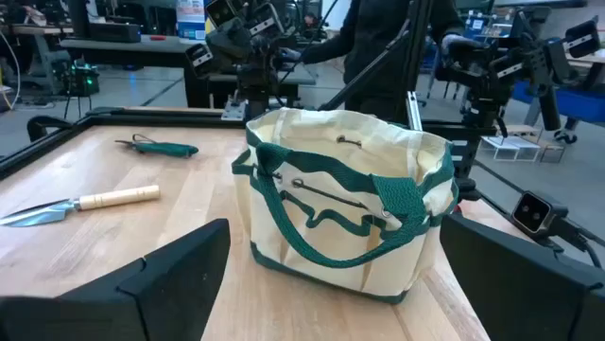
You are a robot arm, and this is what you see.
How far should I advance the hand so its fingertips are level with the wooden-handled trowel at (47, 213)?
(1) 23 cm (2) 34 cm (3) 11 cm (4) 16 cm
1
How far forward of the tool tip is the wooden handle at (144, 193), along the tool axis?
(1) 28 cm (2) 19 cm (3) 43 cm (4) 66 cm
1
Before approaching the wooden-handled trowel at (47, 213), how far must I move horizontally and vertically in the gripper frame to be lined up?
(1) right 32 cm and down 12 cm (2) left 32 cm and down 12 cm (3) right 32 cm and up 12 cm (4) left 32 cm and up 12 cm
2
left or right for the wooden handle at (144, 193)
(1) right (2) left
2
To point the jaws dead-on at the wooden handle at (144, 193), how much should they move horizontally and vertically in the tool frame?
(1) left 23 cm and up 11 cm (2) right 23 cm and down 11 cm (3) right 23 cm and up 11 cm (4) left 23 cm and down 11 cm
4
